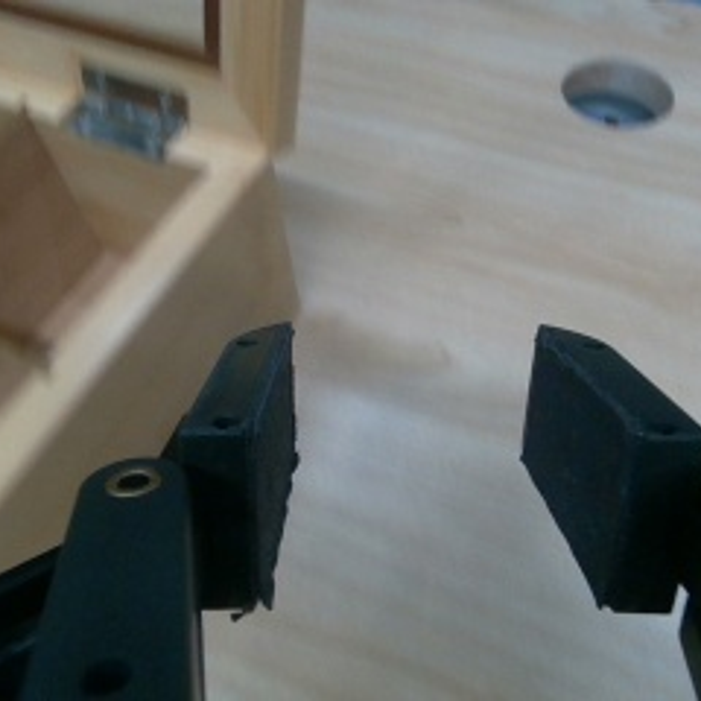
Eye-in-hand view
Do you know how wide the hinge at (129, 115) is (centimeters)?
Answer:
1.7cm
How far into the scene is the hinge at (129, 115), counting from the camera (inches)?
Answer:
7.1in
